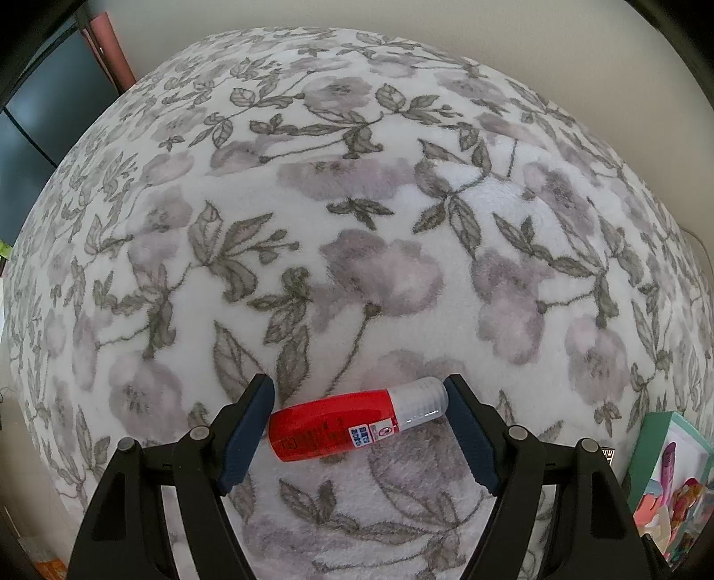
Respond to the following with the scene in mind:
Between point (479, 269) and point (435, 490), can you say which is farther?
point (479, 269)

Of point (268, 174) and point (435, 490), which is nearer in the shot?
point (435, 490)

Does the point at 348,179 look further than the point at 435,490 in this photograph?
Yes

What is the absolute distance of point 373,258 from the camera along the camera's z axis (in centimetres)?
14.5

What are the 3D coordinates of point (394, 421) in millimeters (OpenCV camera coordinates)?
(15, 44, 99)

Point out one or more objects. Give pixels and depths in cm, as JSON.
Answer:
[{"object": "glossy red plastic bottle", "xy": [338, 428], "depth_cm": 9.6}, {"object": "blanket", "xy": [357, 222], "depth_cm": 15.1}]

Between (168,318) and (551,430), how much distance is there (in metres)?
0.236

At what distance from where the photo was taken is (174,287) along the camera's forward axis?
142 millimetres

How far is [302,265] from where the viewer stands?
144mm

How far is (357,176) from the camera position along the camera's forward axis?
14.9 centimetres

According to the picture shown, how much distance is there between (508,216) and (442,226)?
0.049m

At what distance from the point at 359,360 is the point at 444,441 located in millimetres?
60

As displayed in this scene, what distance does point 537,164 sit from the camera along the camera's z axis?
163 millimetres

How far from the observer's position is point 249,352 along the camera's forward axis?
0.133 meters

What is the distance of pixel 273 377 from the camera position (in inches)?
5.10

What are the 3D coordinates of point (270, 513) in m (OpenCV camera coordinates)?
(-0.045, 0.110, 0.110)

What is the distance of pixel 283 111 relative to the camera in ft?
0.607

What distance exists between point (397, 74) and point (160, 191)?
24.6 cm
